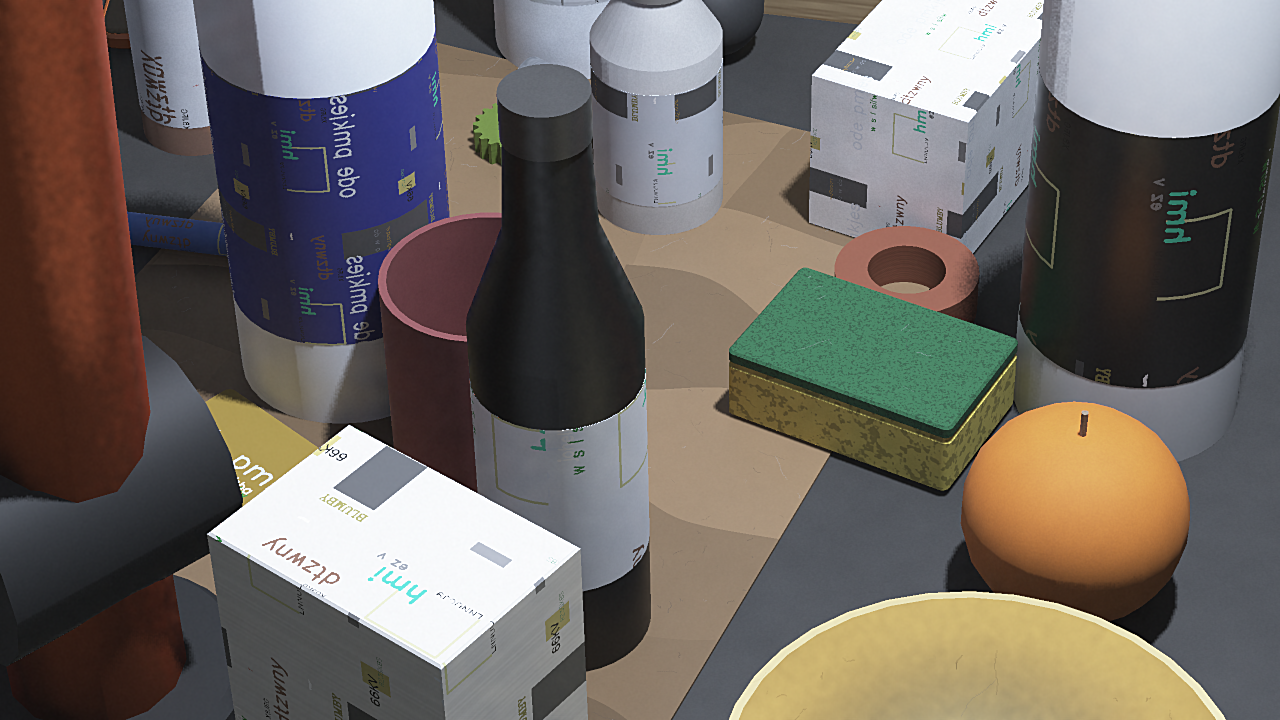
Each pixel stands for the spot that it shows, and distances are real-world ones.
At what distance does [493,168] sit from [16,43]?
0.50 meters

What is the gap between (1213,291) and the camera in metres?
1.08

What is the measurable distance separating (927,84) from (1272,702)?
0.994 feet

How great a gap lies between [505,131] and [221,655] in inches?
8.66

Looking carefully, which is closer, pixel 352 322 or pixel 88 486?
pixel 88 486

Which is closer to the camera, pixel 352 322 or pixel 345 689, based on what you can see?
pixel 345 689

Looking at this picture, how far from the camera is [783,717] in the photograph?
0.98 m

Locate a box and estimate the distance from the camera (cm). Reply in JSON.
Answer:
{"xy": [926, 118], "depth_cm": 118.7}

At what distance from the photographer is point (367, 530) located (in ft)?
2.84

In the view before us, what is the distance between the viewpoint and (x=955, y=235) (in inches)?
47.82

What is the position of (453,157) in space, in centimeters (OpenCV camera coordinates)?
(-8.2, -8.9, 129.6)

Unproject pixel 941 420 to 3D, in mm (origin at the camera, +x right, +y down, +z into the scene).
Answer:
(113, 23, 1102)

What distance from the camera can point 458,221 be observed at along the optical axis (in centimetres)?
112.0

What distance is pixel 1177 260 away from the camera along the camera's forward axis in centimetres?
106.8

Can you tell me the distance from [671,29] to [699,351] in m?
0.13

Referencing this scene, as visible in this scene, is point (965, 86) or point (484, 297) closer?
point (484, 297)

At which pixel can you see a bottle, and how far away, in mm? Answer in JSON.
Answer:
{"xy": [563, 360], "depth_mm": 961}

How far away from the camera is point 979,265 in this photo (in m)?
1.23

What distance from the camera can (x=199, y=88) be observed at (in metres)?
1.28
